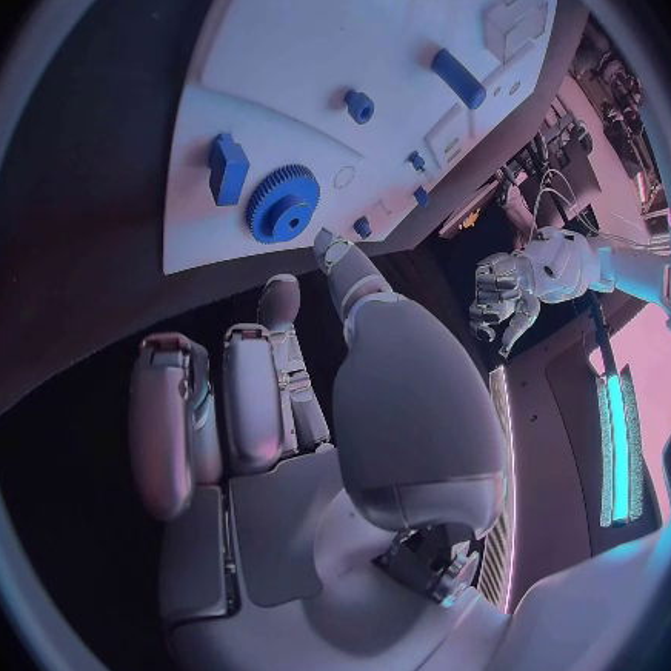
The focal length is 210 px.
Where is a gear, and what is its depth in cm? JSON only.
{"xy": [283, 203], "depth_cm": 12.9}
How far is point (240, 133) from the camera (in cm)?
8.3
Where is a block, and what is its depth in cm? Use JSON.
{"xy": [228, 166], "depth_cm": 7.3}
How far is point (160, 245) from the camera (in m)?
0.106
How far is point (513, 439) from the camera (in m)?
1.359
